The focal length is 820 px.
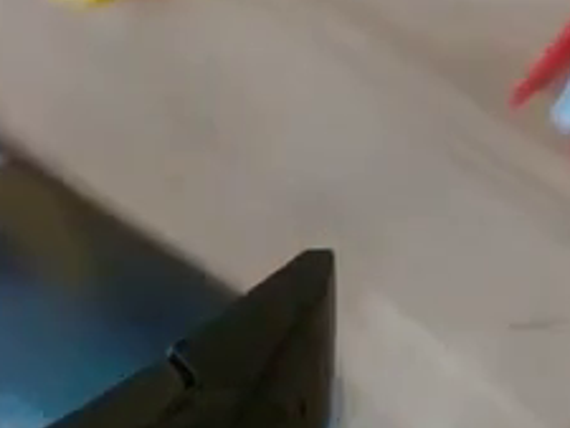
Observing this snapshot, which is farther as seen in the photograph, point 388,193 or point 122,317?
point 122,317

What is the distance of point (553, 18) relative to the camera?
0.15 metres

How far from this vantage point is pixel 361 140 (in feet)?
0.64

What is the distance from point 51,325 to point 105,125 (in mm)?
59

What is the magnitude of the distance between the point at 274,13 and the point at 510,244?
0.08 m

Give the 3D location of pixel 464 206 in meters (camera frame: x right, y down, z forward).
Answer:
(0.041, -0.002, 0.185)

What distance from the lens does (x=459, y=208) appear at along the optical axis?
0.19 metres

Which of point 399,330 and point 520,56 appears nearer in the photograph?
point 520,56

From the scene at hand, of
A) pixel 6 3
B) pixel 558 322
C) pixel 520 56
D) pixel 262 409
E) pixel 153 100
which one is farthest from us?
pixel 6 3

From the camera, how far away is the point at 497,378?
20.1cm

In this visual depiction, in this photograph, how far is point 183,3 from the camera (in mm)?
212

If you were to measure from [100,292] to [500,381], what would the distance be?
0.388 ft

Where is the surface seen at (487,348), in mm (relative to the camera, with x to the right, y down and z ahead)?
(50, 33, 199)

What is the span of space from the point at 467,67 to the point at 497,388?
3.28 inches

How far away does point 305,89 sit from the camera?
19.9 cm

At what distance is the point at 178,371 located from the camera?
7.3 centimetres

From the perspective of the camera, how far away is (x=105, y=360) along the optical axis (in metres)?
0.24

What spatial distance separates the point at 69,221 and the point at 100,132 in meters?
0.03

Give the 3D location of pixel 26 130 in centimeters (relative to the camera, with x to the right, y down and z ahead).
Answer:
(-8.2, -2.8, 27.9)

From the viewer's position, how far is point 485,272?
0.19 metres

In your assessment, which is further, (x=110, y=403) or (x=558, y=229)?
(x=558, y=229)

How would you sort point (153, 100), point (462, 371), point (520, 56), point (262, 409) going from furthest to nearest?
point (153, 100), point (462, 371), point (520, 56), point (262, 409)

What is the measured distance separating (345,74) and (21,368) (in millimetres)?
121
